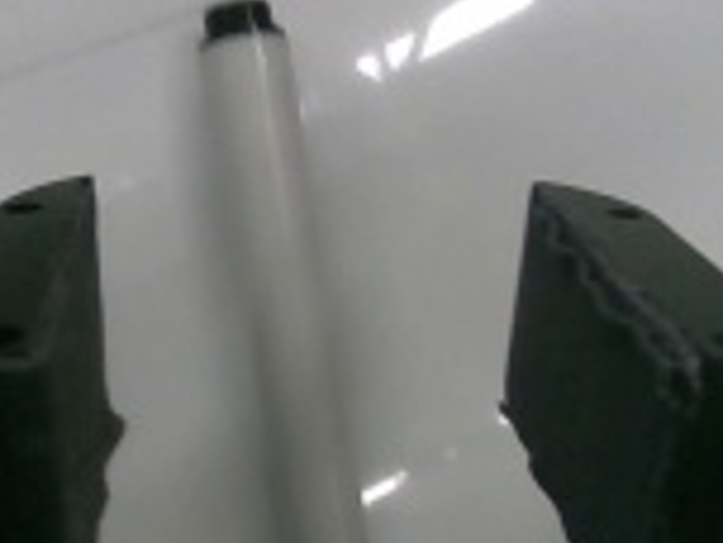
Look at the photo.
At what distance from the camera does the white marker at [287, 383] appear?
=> ~13.0 centimetres
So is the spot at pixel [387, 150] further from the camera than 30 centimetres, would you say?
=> No
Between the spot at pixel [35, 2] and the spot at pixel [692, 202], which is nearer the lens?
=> The spot at pixel [35, 2]
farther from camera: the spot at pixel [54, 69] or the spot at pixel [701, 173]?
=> The spot at pixel [701, 173]
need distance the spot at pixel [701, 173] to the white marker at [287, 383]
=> ~6.3 centimetres
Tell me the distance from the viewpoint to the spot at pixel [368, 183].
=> ~13.4 centimetres
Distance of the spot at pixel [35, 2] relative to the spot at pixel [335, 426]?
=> ~6.3 centimetres
